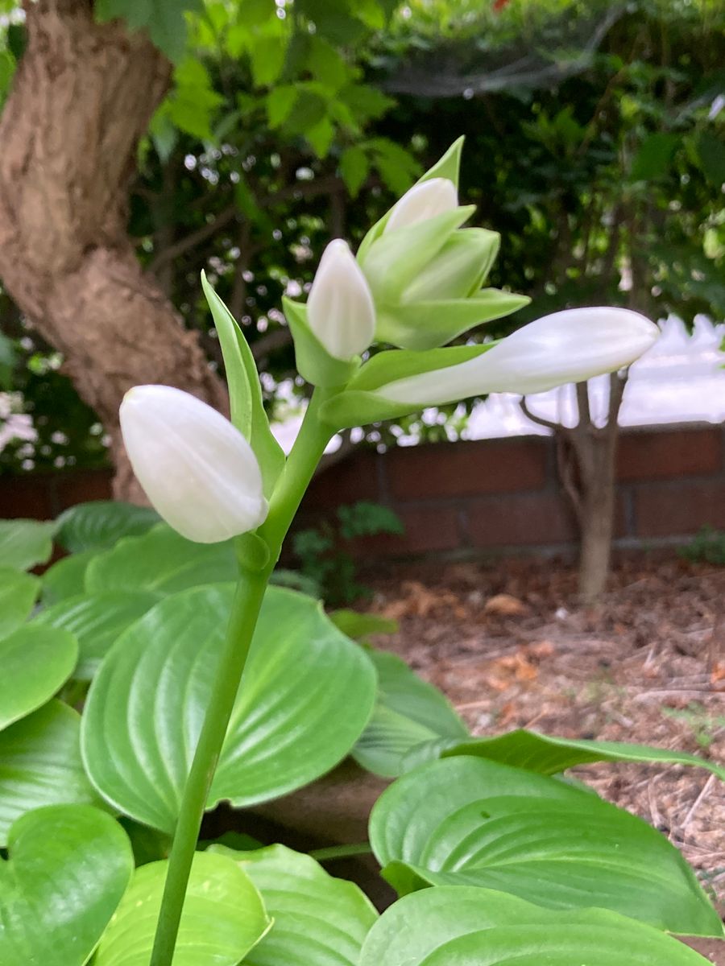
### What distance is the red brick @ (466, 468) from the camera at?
111.0 cm.

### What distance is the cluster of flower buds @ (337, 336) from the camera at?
23.7 cm.

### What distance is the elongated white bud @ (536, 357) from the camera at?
24.6 cm.

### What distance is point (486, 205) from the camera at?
101.7 cm.

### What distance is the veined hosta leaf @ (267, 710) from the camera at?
44.8 cm.

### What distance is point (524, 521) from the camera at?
109.8 cm.

